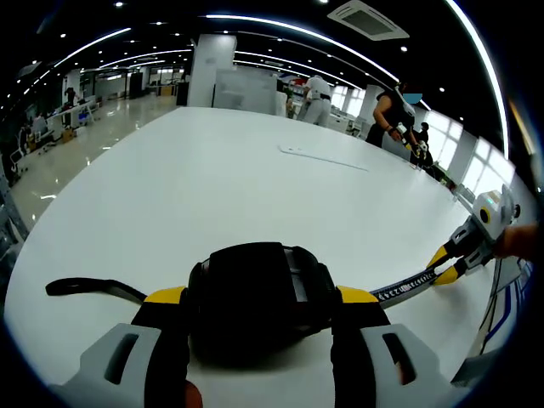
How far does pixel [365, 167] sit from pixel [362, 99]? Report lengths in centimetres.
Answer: 628.3 centimeters.
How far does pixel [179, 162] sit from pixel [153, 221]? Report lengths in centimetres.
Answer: 16.0 centimeters.
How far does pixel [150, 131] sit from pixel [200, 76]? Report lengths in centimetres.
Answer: 410.4 centimeters.
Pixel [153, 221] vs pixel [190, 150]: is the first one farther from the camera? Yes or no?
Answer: No.
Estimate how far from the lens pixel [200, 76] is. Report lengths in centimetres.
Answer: 316.1 centimeters.
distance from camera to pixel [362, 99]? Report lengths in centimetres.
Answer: 479.8 centimeters.
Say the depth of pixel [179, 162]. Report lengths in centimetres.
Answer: 30.3 centimeters.
